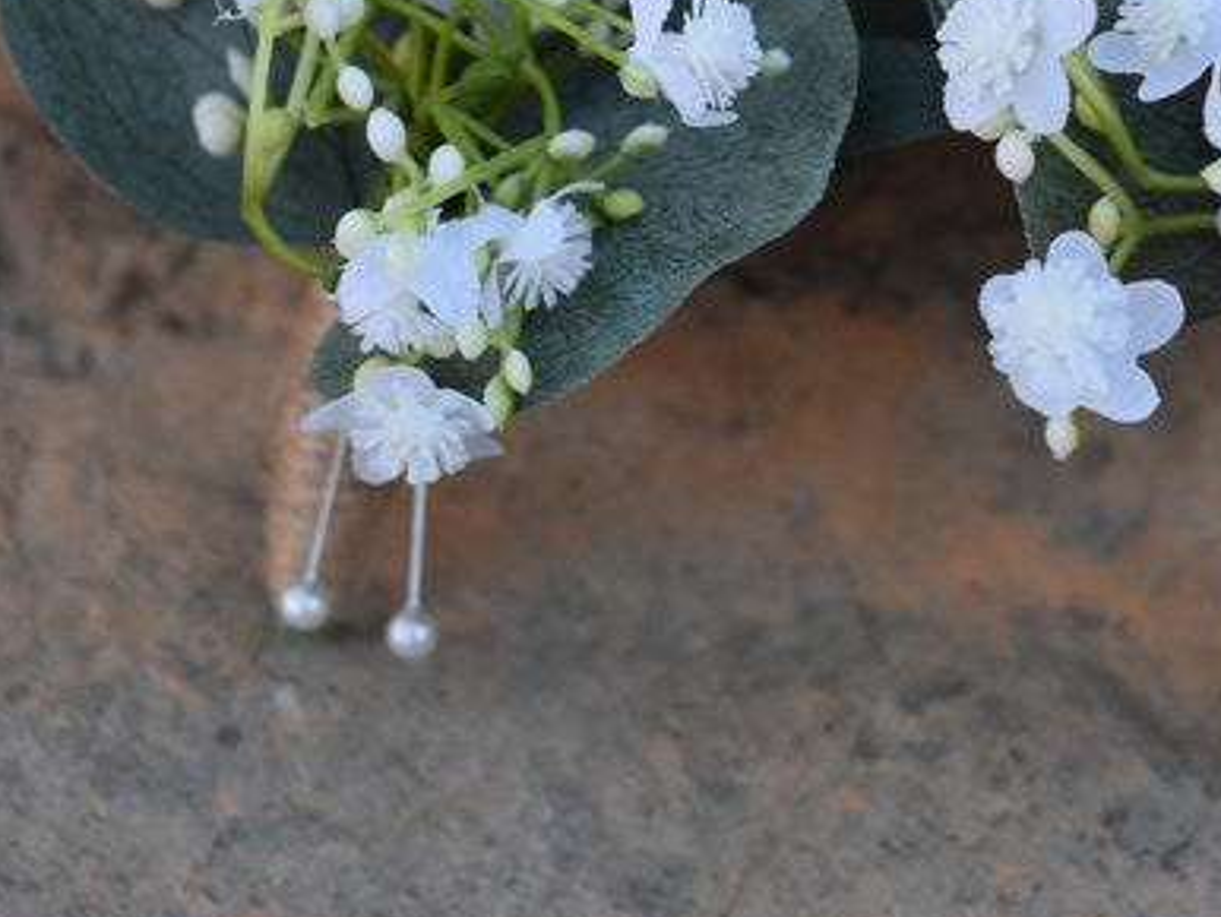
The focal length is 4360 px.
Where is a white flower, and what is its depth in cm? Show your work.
Position in the image: (406, 428)
Edges: (305, 418), (504, 447)
Span in pixels = √((504 - 305)² + (447 - 418)²) = 201 px
True span ≈ 2.0 cm
Distance = focal length · true span / span in pixels = 4360 · 2.0 / 201 = 43.4 cm
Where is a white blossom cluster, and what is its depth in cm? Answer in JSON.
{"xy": [450, 17], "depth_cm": 46.6}
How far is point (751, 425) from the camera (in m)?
0.540
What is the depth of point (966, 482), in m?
0.535
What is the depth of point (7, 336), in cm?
55.2
